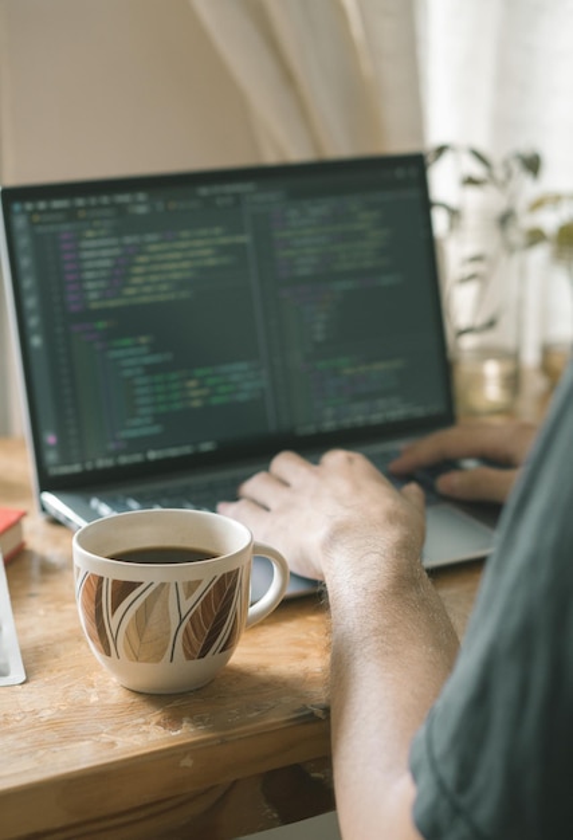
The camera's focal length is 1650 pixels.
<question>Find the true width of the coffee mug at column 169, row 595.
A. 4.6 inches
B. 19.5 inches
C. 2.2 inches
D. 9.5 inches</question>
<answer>A</answer>
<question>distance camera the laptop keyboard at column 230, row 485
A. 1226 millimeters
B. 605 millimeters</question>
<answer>A</answer>
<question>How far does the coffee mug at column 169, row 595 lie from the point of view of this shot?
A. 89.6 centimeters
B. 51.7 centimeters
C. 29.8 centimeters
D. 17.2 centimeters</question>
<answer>A</answer>
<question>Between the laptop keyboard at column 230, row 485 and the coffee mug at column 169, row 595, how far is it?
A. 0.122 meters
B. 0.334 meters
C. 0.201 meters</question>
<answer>B</answer>
